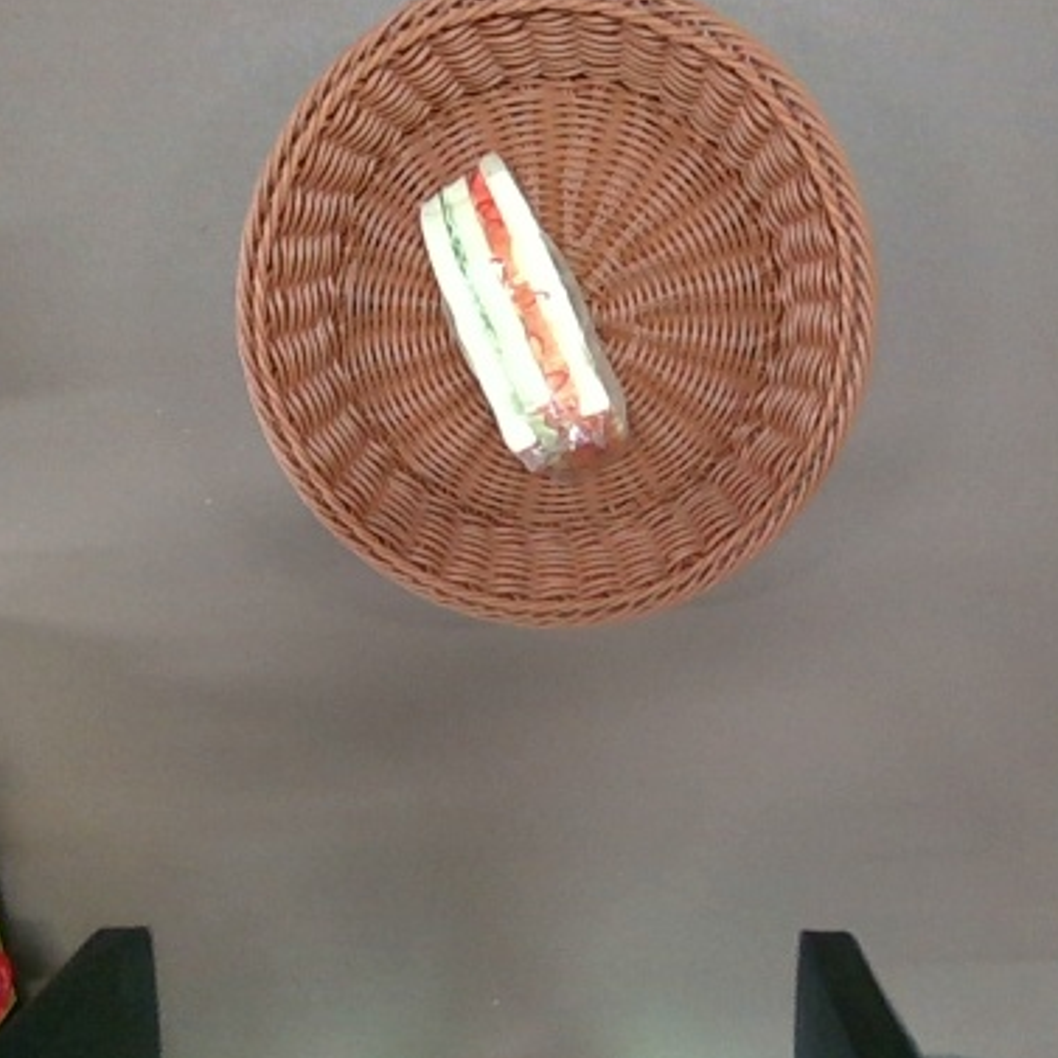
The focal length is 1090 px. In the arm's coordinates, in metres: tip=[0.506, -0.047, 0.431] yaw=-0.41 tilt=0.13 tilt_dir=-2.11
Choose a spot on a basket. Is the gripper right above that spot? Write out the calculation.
Basket: pixel (674, 161)
Spot straight below the gripper: (550, 464)
Offset right in the picture ≈ 0.061 m
Offset up in the picture ≈ 0.145 m
Picture right, in the arm's axes = (cos(yaw), sin(yaw)) = (cos(-0.41), sin(-0.41)) = (0.917, -0.399)
Picture up, in the arm's axes = (-sin(yaw), cos(yaw)) = (0.399, 0.917)
Move = offset right × picture right + offset up × picture up = 0.061 × (0.917, -0.399) + 0.145 × (0.399, 0.917) = (0.114, 0.109) m
Target = tip + move = (0.506, -0.047) + (0.114, 0.109) = (0.620, 0.062) m
Distance to move = √(0.114² + 0.109²) = 0.158 m
Lined up (within 0.02 m)? 0.158 ≥ 0.02, so no
